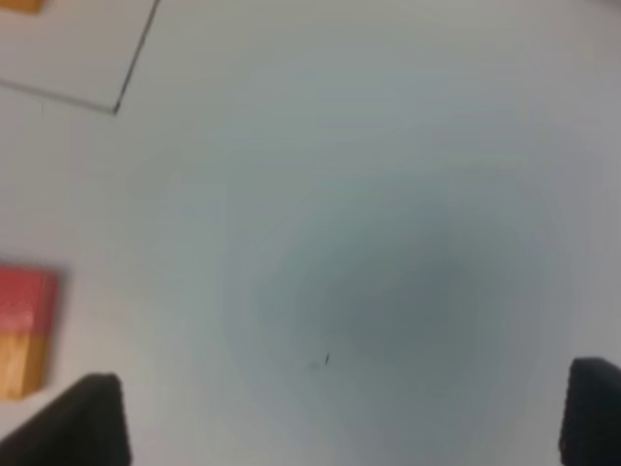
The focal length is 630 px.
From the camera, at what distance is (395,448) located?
0.438 m

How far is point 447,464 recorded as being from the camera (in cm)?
44.2

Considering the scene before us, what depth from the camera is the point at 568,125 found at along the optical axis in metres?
0.501

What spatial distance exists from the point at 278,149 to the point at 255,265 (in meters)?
0.086

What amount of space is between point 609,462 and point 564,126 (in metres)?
0.445

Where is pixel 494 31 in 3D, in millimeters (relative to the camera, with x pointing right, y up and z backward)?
(144, 157, -500)

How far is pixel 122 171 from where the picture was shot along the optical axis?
441 mm

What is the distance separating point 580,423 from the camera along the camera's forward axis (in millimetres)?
109

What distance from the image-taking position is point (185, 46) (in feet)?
1.517

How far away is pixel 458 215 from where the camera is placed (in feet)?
1.556

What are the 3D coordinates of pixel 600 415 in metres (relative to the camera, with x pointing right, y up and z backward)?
(0.046, -0.029, -0.102)

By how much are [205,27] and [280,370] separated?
0.827 feet

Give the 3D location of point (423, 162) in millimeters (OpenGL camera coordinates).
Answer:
(85, 53, -477)

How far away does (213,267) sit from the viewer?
44.0 centimetres

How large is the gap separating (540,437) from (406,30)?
1.034 feet

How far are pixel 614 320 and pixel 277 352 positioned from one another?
0.831ft

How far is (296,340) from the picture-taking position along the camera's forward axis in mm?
439

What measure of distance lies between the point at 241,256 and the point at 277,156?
0.255ft
